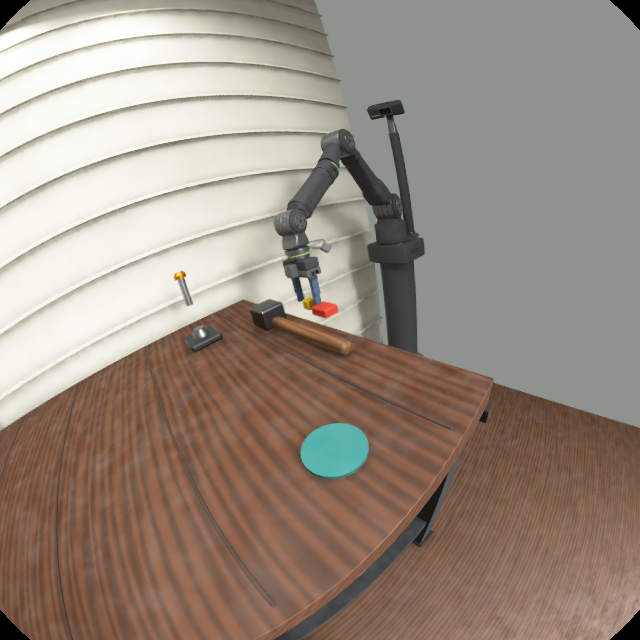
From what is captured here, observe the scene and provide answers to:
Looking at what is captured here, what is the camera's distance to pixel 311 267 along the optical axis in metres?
0.674

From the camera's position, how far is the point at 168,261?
78.8 cm

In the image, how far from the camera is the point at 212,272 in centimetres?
90.9

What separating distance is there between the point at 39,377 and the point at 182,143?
980 mm

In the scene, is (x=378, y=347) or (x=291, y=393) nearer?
(x=291, y=393)

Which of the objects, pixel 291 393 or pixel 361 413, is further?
pixel 291 393

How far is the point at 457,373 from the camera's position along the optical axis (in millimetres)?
392

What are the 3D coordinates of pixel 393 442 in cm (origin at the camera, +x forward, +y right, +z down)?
(30.5, 9.6, 16.0)

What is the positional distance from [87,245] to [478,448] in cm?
175.0

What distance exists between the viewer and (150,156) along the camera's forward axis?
639mm

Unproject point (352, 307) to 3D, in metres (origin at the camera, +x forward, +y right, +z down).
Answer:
(1.436, 0.180, -0.069)

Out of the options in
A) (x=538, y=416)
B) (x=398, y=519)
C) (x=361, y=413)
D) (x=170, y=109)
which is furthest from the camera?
(x=538, y=416)

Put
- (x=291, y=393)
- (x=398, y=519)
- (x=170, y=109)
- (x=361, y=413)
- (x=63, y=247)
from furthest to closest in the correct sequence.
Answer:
(x=170, y=109) > (x=63, y=247) > (x=291, y=393) > (x=361, y=413) > (x=398, y=519)

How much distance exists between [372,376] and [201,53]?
133.9cm

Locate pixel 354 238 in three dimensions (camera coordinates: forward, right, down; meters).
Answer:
(1.369, 0.189, -0.446)

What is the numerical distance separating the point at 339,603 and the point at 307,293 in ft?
3.970

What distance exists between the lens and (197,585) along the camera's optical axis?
0.148 metres

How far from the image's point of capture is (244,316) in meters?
0.834

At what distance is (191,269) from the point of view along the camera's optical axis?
0.852 m

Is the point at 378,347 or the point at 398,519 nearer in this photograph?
the point at 398,519

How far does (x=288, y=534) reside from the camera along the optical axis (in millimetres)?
212

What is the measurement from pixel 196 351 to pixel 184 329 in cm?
24.4

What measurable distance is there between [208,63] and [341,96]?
2.539 feet
